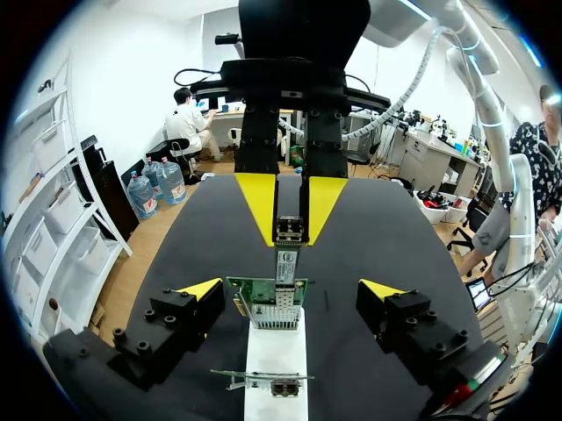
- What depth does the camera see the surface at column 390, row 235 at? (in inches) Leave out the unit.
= 15
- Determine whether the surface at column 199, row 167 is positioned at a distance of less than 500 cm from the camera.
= yes
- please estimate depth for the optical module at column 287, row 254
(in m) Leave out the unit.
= 0.11
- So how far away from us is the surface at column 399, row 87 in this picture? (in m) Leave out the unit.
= 2.02
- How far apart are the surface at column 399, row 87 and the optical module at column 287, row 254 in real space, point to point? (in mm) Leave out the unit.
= 3301
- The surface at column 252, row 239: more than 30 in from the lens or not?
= no
